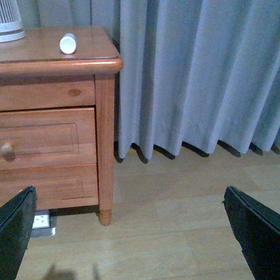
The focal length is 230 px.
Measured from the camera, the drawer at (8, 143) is 50.6 centimeters away.
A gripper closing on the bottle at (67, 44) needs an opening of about 3.1 centimeters.
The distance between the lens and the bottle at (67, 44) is 43.2 centimeters.
